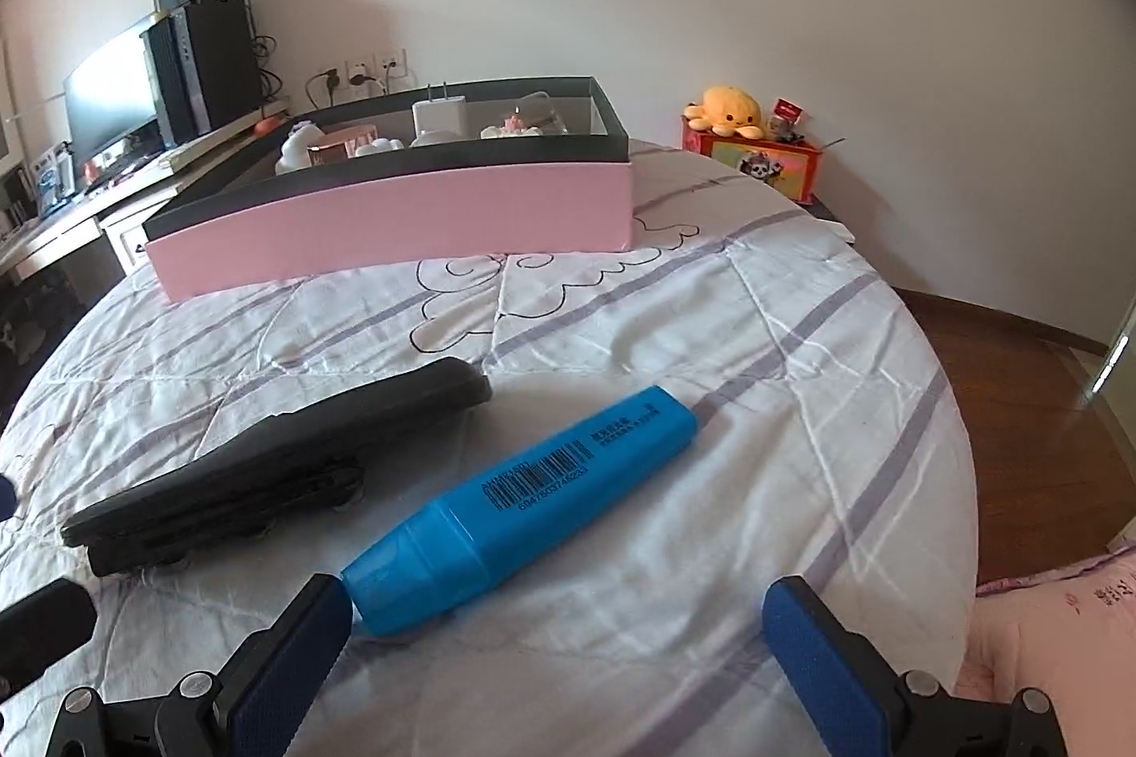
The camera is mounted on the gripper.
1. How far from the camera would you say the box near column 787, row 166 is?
97.6 centimeters.
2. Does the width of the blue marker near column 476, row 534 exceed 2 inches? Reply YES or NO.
NO.
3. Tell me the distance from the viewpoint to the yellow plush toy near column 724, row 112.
91.2 centimeters.
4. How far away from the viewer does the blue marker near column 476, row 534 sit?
10.7 centimeters.
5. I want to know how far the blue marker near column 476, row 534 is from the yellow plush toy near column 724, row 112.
120.1 centimeters.
